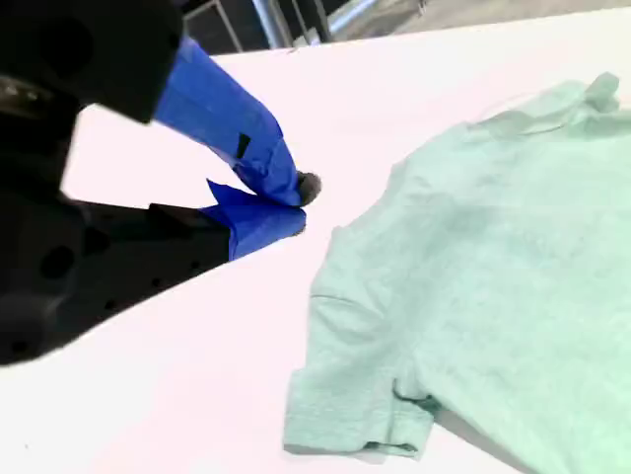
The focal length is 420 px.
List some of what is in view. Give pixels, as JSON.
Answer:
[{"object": "tshirt", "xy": [493, 277]}]

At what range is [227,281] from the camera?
26.6cm
